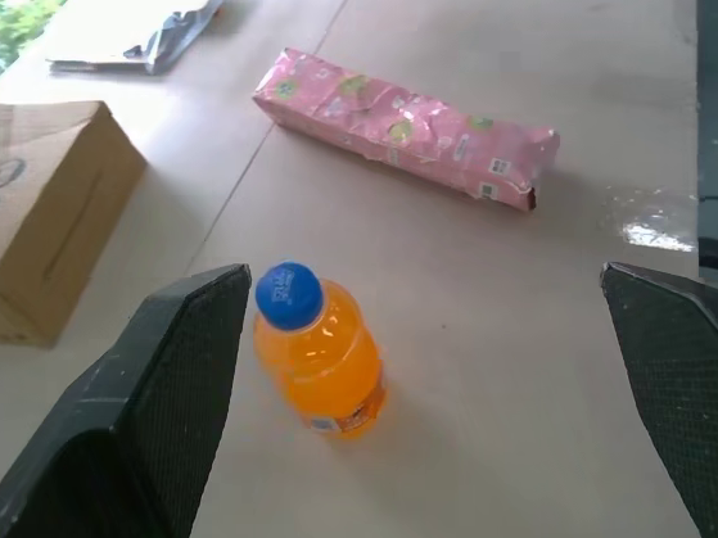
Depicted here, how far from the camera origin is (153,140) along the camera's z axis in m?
0.520

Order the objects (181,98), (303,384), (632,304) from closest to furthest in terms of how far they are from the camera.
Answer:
(632,304)
(303,384)
(181,98)

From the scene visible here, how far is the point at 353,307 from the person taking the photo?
0.814 feet

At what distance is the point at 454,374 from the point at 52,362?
306 millimetres

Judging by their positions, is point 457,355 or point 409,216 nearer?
point 457,355

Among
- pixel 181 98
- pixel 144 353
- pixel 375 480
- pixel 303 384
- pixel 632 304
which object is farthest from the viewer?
pixel 181 98

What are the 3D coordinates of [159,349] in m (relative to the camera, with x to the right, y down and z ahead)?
(-0.026, 0.010, 0.067)

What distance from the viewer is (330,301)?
0.229 metres

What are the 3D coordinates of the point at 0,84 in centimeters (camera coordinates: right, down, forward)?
(-44.2, -22.9, 63.4)

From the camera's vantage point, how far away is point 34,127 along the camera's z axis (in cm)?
43.9

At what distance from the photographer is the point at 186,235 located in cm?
44.3

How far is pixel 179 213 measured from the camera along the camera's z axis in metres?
0.460

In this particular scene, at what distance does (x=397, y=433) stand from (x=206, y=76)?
44.1 cm

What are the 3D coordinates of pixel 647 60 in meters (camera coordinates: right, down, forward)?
(0.264, -0.190, 0.449)

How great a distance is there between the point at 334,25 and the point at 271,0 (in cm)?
10.9

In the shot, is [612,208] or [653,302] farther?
[612,208]

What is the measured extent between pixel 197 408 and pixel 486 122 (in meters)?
0.349

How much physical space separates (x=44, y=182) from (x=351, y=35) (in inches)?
13.27

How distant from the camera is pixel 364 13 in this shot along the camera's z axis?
1.857ft

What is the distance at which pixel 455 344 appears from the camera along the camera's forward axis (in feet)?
1.120

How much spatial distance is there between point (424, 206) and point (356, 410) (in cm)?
19.3

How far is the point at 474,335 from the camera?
0.342 m

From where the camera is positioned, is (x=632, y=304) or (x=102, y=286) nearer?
(x=632, y=304)
